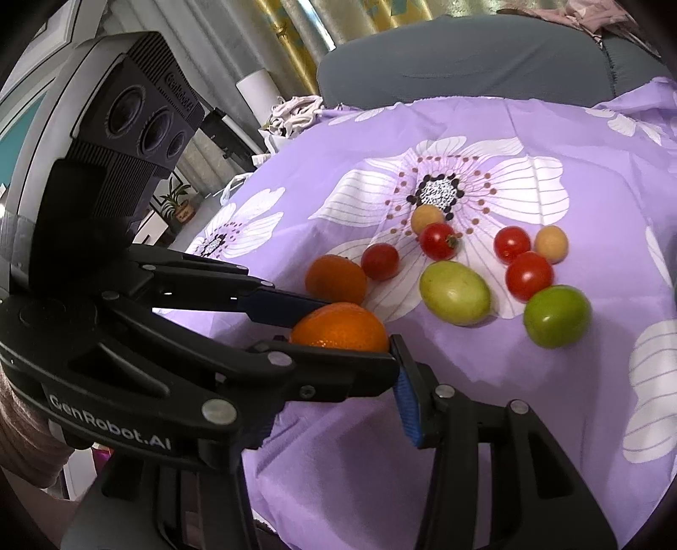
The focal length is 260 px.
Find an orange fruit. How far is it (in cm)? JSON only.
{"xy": [344, 325], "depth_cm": 10.4}
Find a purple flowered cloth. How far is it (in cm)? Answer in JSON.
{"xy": [337, 478], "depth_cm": 9.2}
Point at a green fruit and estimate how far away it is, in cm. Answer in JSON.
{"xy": [455, 292], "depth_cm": 13.0}
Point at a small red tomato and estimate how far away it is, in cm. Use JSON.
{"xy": [529, 273], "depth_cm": 11.9}
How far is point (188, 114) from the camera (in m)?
0.087
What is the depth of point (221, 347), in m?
0.063
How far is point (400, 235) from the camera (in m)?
0.214
